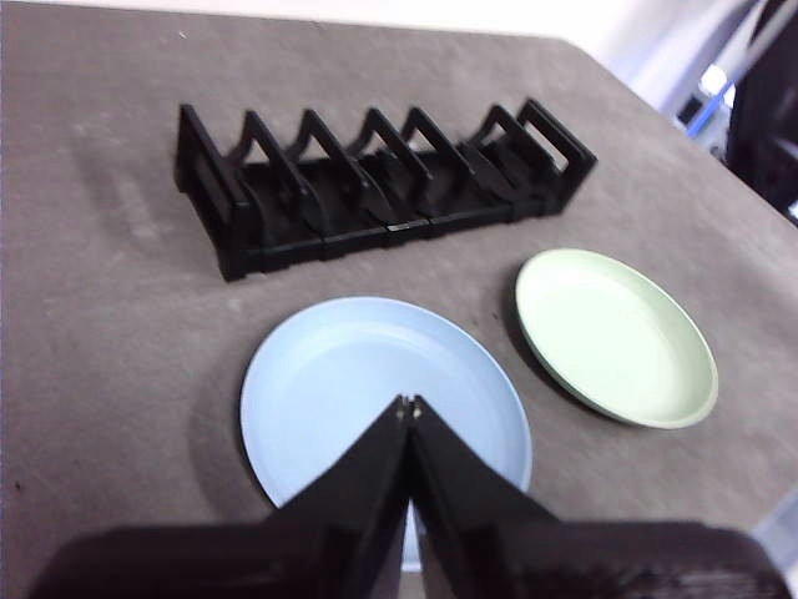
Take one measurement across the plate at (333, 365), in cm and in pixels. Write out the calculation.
True size ≈ 19.5 cm
Edge pixels: (241, 406), (513, 388)
Apparent size = √((513 - 241)² + (406 - 388)²) = 273 px
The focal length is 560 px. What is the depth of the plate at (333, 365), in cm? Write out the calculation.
Distance = focal length × true size / apparent size = 560 × 19.5 / 273 = 40.0 cm
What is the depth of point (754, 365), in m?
0.59
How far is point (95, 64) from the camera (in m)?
0.55
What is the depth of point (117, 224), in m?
0.43
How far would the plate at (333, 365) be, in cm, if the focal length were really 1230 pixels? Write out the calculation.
Distance = focal length × true size / apparent size = 1230 × 19.5 / 273 = 87.9 cm
